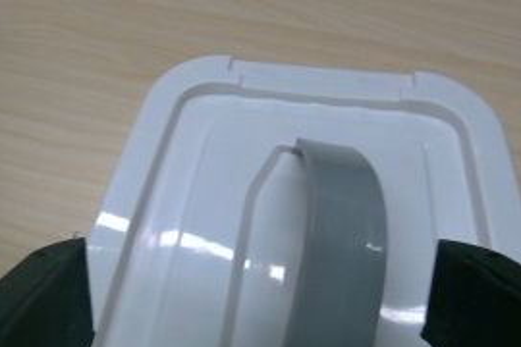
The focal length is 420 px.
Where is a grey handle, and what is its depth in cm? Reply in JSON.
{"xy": [330, 290], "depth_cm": 11.7}
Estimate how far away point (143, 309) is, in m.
0.165
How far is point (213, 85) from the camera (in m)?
0.212
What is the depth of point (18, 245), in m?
0.181
